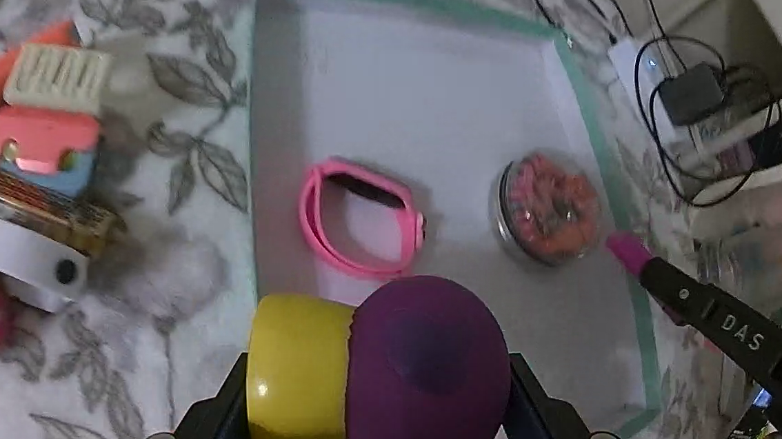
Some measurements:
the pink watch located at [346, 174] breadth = 6.0 cm.
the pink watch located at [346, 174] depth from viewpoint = 19.3 cm.
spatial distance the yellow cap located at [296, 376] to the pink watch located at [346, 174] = 12.3 cm.
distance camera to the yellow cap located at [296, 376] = 8.7 cm.
